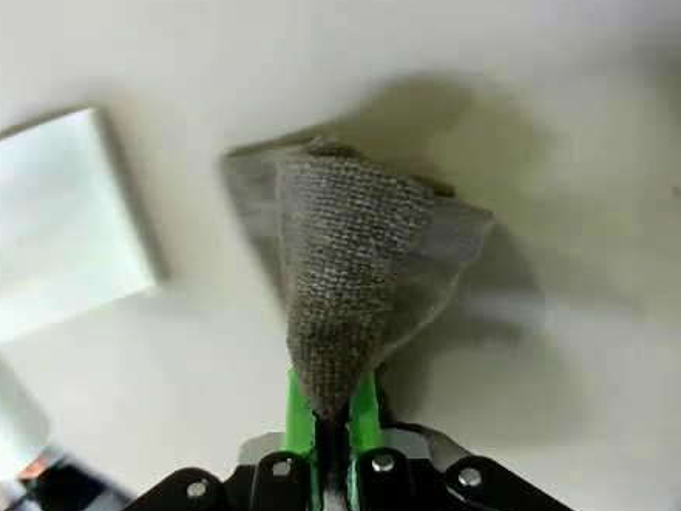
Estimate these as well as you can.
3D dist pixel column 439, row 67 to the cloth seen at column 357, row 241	79 mm
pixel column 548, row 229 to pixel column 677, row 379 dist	74 mm
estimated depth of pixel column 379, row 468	100 mm
